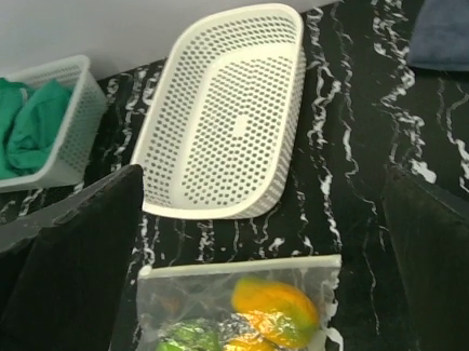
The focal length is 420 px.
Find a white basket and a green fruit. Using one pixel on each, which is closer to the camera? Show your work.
White basket: at (214, 144), depth ≈ 69.0 cm
Green fruit: at (188, 349), depth ≈ 46.2 cm
Compare the depths: 46.2 < 69.0
Answer: green fruit
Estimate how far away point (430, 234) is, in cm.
10.6
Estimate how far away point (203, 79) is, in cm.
76.6
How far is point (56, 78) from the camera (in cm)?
85.5
